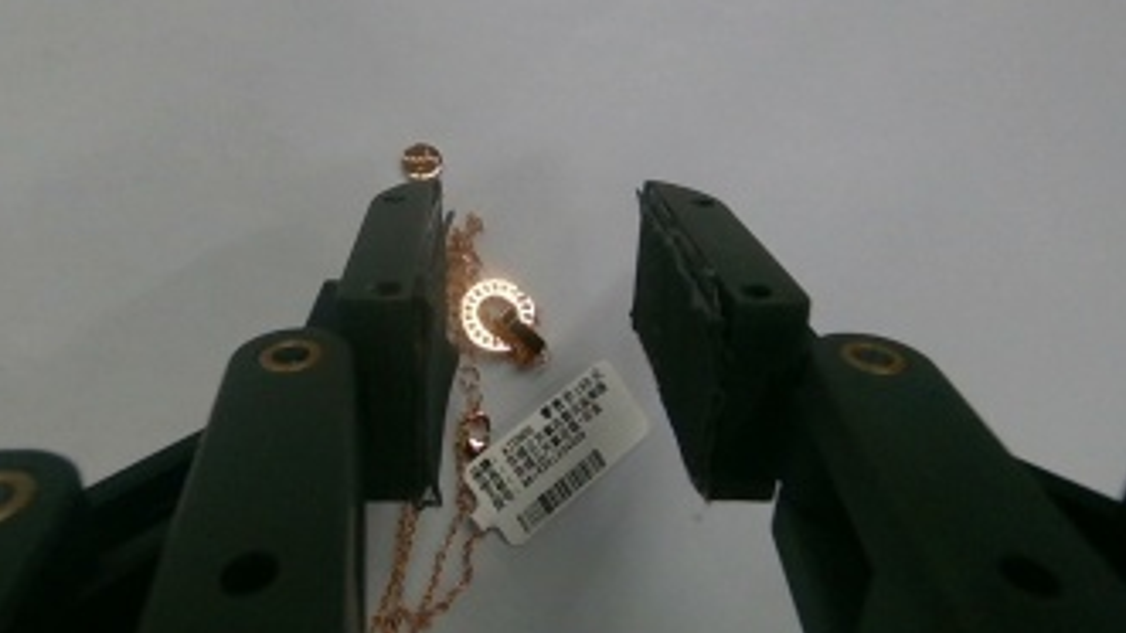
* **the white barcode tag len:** 3 cm
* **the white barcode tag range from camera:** 12 cm
